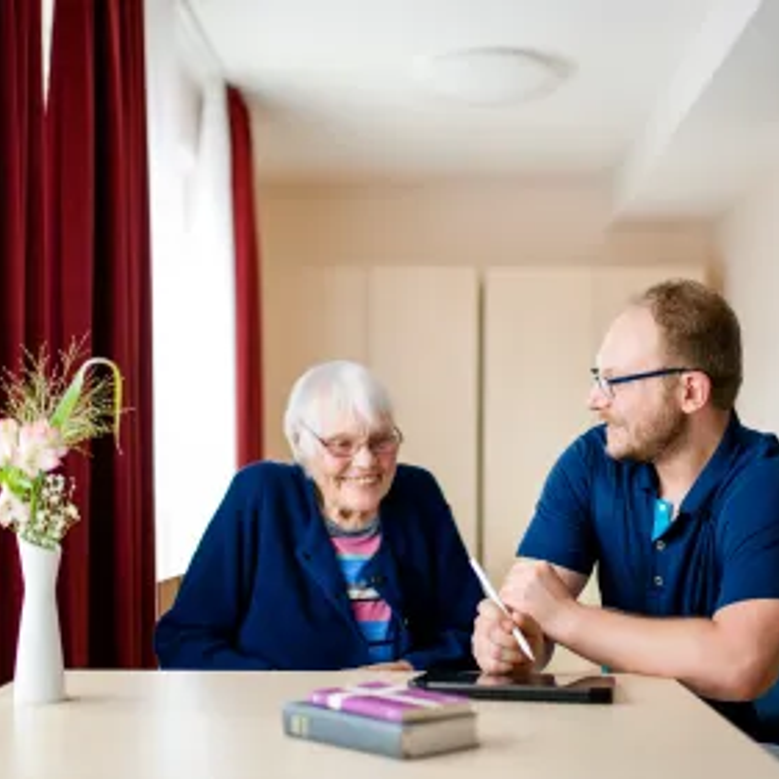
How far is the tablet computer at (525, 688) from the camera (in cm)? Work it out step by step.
Opposite edges: (412, 684), (614, 690)
True size ≈ 28.0 cm
Size in pixels = √((614 − 412)² + (690 − 684)²) = 202 px
Focal length ≈ 1470 px
Depth = focal length × true size / size in pixels = 1470 × 28.0 / 202 = 203.8 cm
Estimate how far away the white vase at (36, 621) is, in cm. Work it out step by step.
Opposite edges: (39, 545), (39, 703)
True size ≈ 21.5 cm
Size in pixels = 703 − 545 = 158 px
Depth = focal length × true size / size in pixels = 1470 × 21.5 / 158 = 200.0 cm
